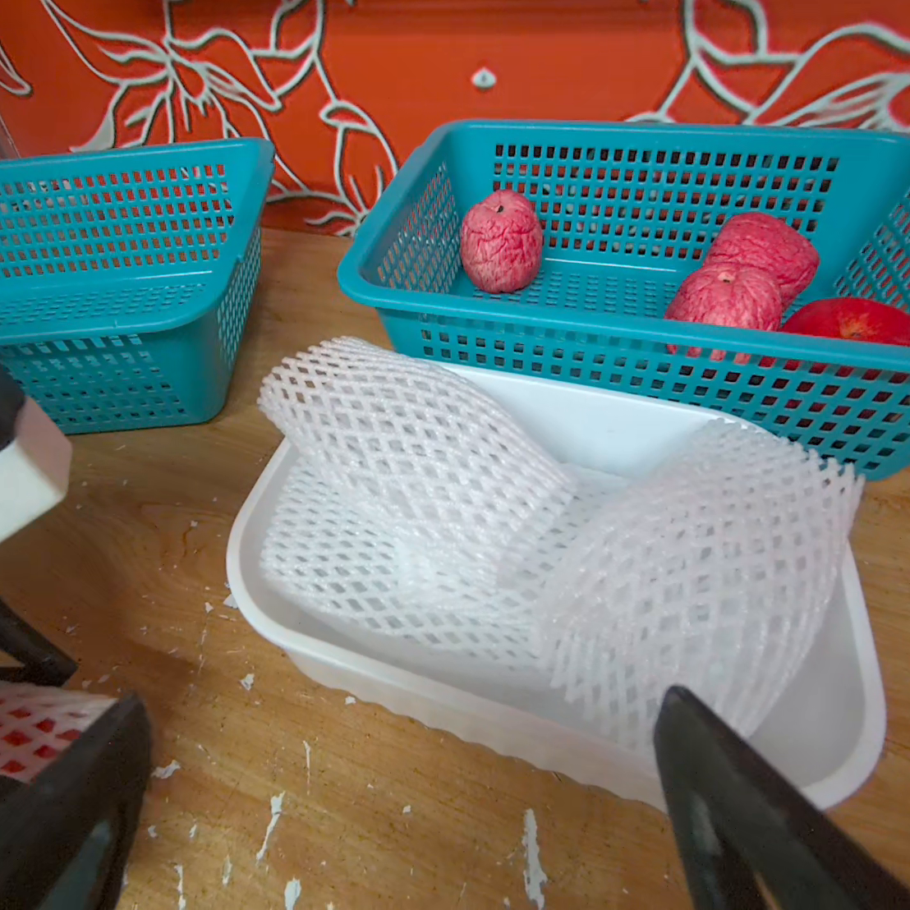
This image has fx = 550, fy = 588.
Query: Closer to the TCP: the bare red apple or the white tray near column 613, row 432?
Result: The white tray.
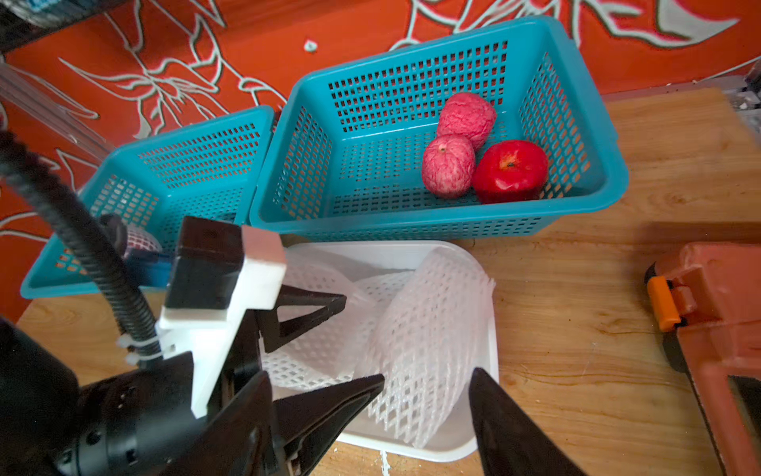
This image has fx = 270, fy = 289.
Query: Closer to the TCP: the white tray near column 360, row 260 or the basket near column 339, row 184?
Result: The white tray.
